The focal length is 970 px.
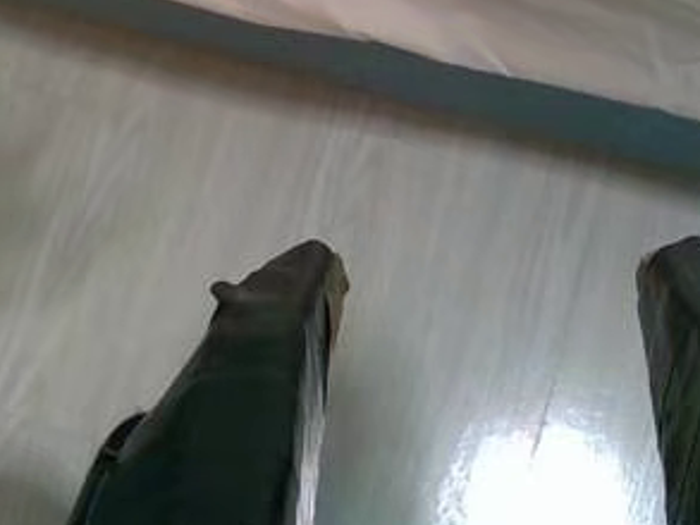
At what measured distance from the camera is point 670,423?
3.46 inches

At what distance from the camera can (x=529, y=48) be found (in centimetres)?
43.9

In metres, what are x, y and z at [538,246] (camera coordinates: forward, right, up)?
(0.665, 0.132, 0.012)

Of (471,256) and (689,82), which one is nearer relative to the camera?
(689,82)

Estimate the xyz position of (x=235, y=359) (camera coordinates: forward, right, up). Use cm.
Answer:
(7.8, -0.9, -0.7)

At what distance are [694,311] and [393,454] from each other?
57.9 cm

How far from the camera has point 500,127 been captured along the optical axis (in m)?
0.68

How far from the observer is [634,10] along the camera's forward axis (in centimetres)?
38.8

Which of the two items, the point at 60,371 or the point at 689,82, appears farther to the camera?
the point at 60,371

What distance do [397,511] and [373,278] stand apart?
155 mm

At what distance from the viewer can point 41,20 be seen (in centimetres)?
74.6

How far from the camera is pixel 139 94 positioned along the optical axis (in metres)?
0.73

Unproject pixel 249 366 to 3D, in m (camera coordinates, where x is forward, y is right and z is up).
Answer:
(0.077, -0.008, -0.008)

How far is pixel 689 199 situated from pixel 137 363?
0.41 m

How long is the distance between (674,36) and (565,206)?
27.8cm

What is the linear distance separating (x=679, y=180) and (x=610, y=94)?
0.789 ft

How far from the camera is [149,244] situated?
0.71 m

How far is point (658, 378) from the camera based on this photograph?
95 mm

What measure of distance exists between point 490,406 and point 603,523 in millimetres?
102

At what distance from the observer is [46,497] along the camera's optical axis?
67.6cm

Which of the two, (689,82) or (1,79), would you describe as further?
(1,79)
